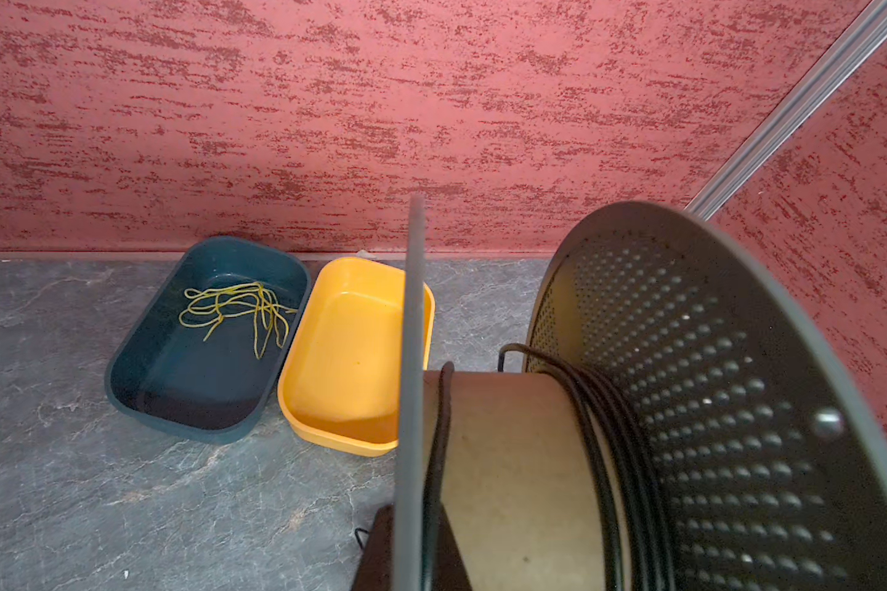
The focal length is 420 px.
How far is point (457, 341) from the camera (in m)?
0.63
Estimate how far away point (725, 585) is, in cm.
8.8
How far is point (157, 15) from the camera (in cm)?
39.7
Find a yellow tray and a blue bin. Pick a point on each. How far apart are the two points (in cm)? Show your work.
Yellow tray: pixel (341, 373), depth: about 55.5 cm
Blue bin: pixel (193, 386), depth: about 49.7 cm
Difference in the image plane: about 16.7 cm
Depth difference = 55.5 - 49.7 = 5.8 cm
Straight-line distance = sqrt(difference in the image plane^2 + depth difference^2) = sqrt(16.7^2 + 5.8^2) = 17.7 cm
